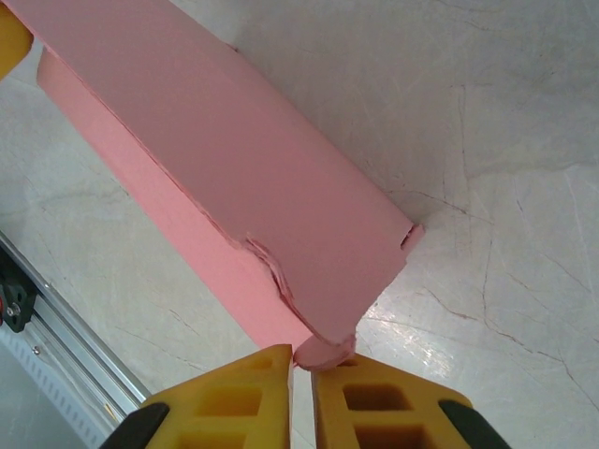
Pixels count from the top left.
- Give the depth of the surface at (46,372) relative to the camera.
Options: 0.40 meters | 0.79 meters
- 0.40 meters
- Compute the norm of the vector from the surface at (46,372) to the surface at (322,83).
Options: 0.23 meters | 0.43 meters | 0.12 meters
- 0.43 meters
- How far is the surface at (513,178) from me, looking through this camera?
Options: 0.32 meters | 0.16 meters
- 0.16 meters
- I'd like to know which is nearer the camera: the surface at (433,326) or the surface at (504,29).
Options: the surface at (433,326) | the surface at (504,29)
- the surface at (504,29)
